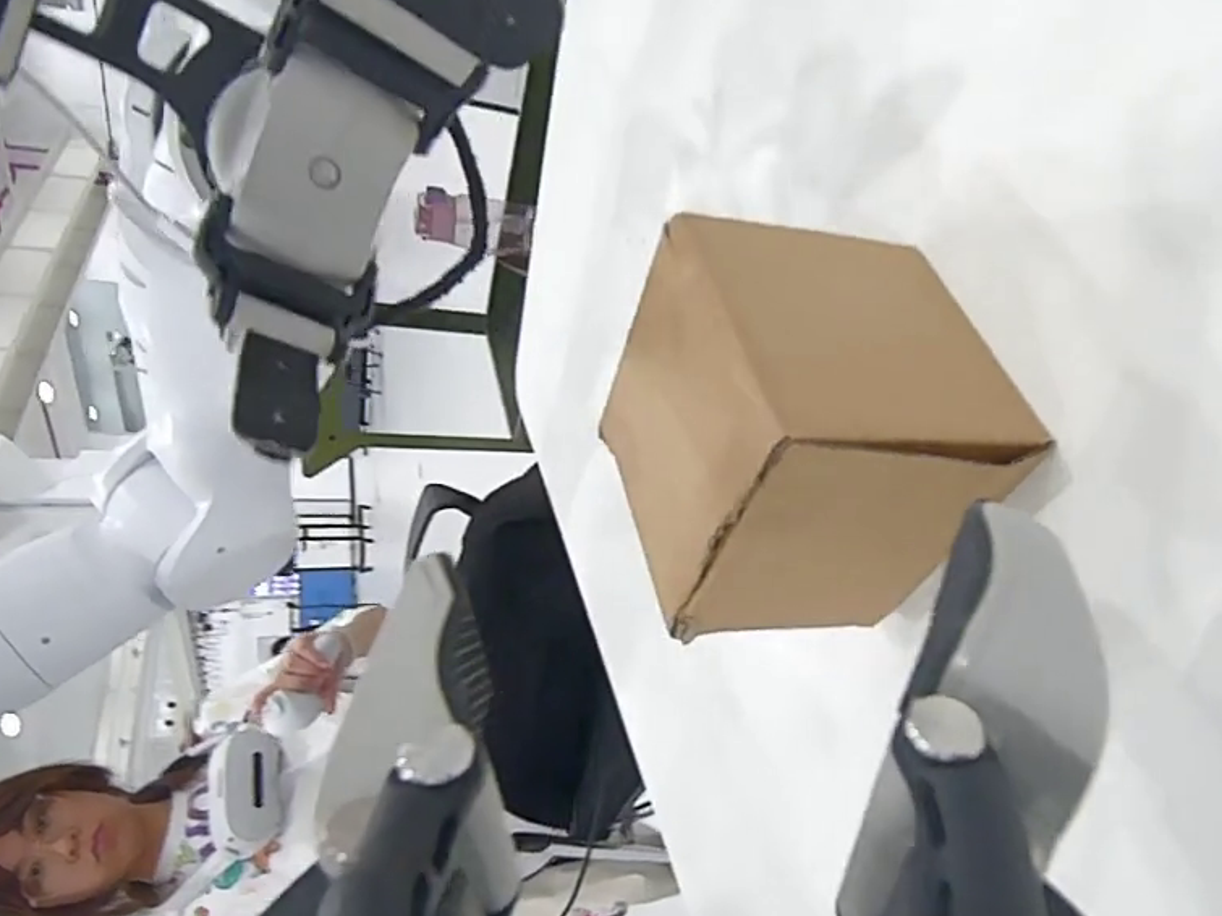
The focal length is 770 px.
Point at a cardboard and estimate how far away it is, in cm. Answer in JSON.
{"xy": [808, 418], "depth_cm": 16.5}
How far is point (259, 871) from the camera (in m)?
0.897
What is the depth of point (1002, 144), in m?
0.201
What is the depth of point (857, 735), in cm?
27.8
